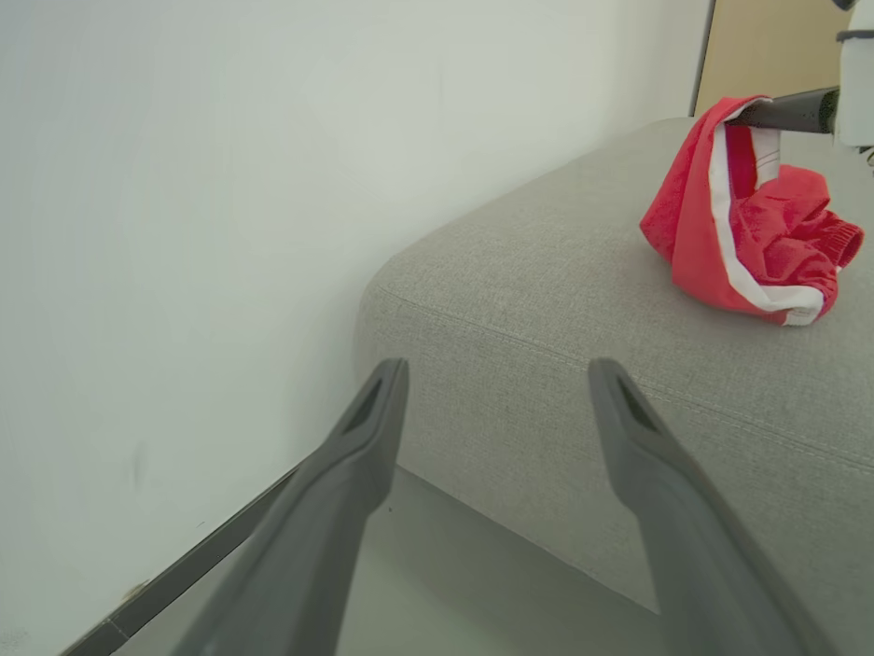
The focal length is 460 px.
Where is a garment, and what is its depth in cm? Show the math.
Location: (755, 244)
Opposite edges: (681, 149), (820, 315)
Size in pixels = sqrt((820 - 681)^2 + (315 - 149)^2) = 217 px
True size: about 15.2 cm
Distance = focal length * true size / size in pixels = 460 * 15.2 / 217 = 32.2 cm
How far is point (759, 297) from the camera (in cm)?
30.6
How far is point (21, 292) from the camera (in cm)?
32.0
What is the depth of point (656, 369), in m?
0.33
